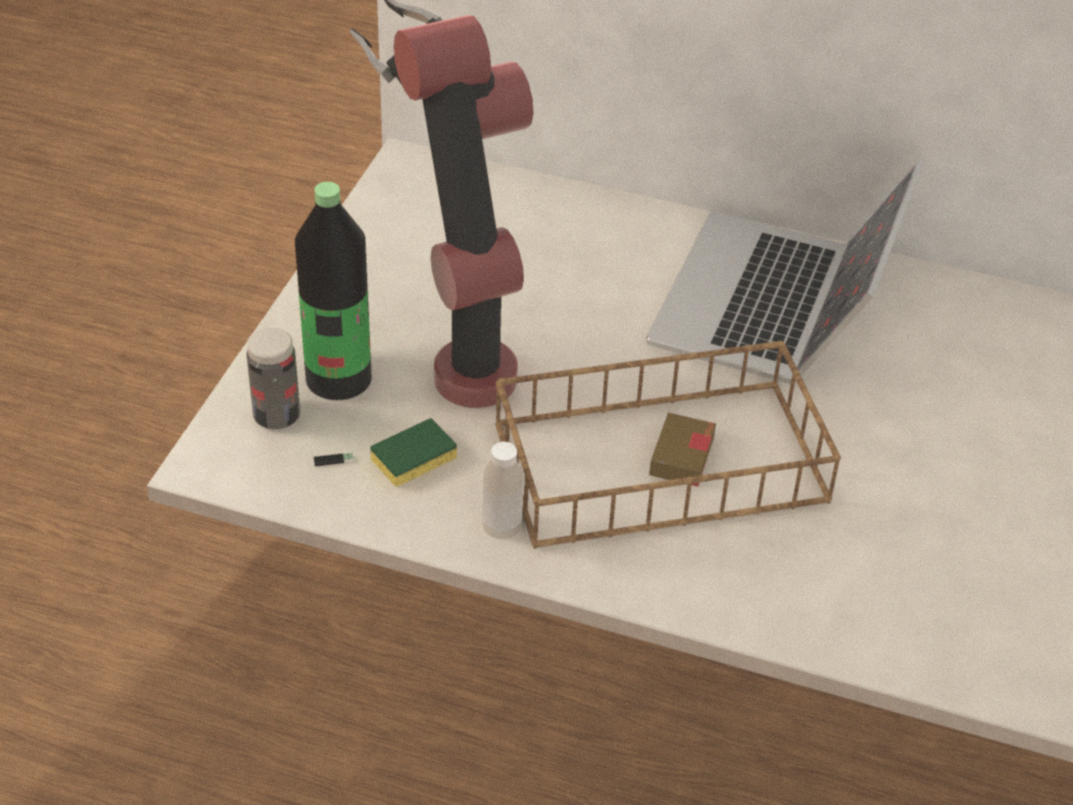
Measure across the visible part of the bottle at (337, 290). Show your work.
Physical span ≈ 8.6 cm
Endpoints: (299, 293), (368, 288)
Span in the image = sqrt((368 - 299)^2 + (293 - 288)^2) = 69 px
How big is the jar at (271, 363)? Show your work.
Physical span ≈ 13.4 cm
Endpoints: (268, 327), (277, 428)
Span in the image = sqrt((277 - 268)^2 + (428 - 327)^2) = 101 px
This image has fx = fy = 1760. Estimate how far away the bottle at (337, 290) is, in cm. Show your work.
Distance from the camera = focal length * physical span / span in the image = 1760 * 8.6 / 69 = 219.4 cm
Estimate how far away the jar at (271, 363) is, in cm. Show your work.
Distance from the camera = focal length * physical span / span in the image = 1760 * 13.4 / 101 = 233.5 cm
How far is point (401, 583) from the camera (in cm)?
289.5
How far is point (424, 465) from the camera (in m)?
2.21
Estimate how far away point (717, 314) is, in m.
2.44
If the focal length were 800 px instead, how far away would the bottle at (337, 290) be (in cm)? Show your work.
Distance from the camera = focal length * physical span / span in the image = 800 * 8.6 / 69 = 99.7 cm
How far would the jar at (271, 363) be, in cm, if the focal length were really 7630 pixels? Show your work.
Distance from the camera = focal length * physical span / span in the image = 7630 * 13.4 / 101 = 1012.3 cm
